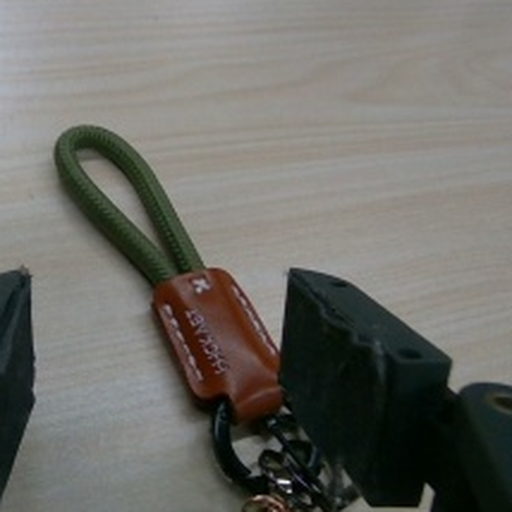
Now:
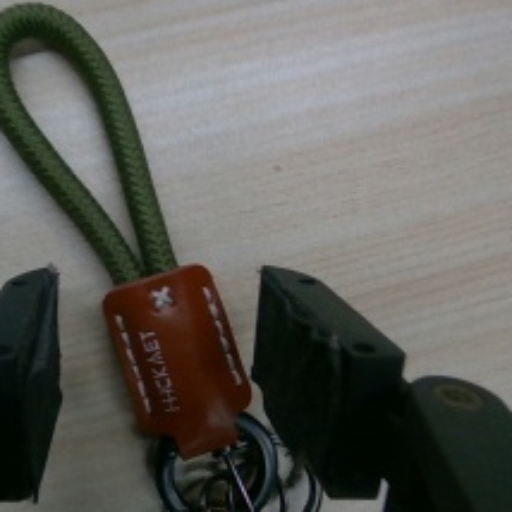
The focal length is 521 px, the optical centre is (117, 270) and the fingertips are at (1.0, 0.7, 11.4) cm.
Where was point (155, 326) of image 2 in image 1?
[197, 306]
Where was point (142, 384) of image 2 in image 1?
[192, 357]
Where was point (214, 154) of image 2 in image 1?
[237, 217]
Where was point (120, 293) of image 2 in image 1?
[166, 286]
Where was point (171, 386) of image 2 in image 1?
[217, 350]
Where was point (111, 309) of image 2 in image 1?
[159, 302]
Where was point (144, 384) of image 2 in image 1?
[194, 356]
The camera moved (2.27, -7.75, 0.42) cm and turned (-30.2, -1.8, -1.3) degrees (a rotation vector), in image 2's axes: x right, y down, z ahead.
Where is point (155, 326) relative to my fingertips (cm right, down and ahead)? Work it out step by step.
Same point in image 1: (197, 306)
Lens distortion: small
Corrected for the turn = (197, 306) rotated by (30.2, 1.8, 1.3) degrees = (227, 15)
Disparity in y = 15 - 326 = -311 px
Pixels from centre = 15 - 270 = -255 px
Depth = (focal length * move down - pixels from centre * move ahead) / disparity = (521 * (-7.75) - (-255) * 0.42) / (-311) = (-4037.75 - (-107.1)) / (-311) = -3930.65 / (-311) = 12.6 cm
Right of the camera = (x - centre x) * depth / focal length = (155 - 117) * 12.6 / 521 = 0.9 cm
Down from the camera = (y - centre y) * depth / focal length = (326 - 270) * 12.6 / 521 = 1.4 cm
Offset = (right, down, depth) - fingertips = (0.9, 1.4, 12.6) - (1.0, 0.7, 11.4) = (-0.1, 0.7, 1.2) cm
Would closing now pinch that exact spot? maybe
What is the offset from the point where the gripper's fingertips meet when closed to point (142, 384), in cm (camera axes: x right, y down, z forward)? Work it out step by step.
Same point in image 1: (192, 357)
Lens distortion: small
Corrected for the turn = (192, 357) rotated by (30.2, 1.8, 1.3) degrees = (215, 75)
Disparity in y = 75 - 384 = -309 px
Pixels from centre = 75 - 270 = -195 px
Depth = (focal length * move down - pixels from centre * move ahead) / disparity = (521 * (-7.75) - (-195) * 0.42) / (-309) = (-4037.75 - (-81.9)) / (-309) = -3955.85 / (-309) = 12.8 cm
Right of the camera = (x - centre x) * depth / focal length = (142 - 117) * 12.8 / 521 = 0.6 cm
Down from the camera = (y - centre y) * depth / focal length = (384 - 270) * 12.8 / 521 = 2.8 cm
Offset = (right, down, depth) - fingertips = (0.6, 2.8, 12.8) - (1.0, 0.7, 11.4) = (-0.4, 2.1, 1.4) cm
Would closing now pinch that exact spot? no
